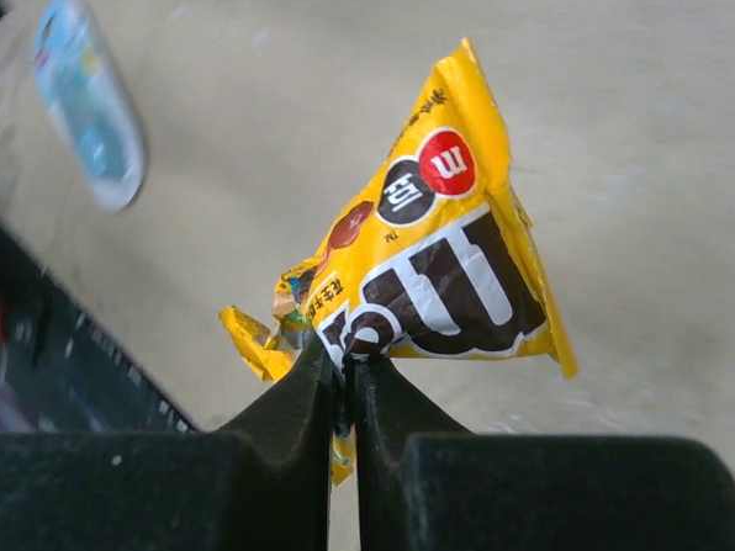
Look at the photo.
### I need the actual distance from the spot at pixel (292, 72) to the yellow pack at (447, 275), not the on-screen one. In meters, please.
Around 0.200 m

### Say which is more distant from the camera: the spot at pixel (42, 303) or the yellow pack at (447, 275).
The spot at pixel (42, 303)

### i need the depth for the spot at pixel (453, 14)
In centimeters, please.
Around 21.9 cm

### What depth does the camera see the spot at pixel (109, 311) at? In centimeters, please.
Around 38.0 cm

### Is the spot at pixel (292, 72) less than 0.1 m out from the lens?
No

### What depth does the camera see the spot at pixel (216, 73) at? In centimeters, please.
Around 29.6 cm

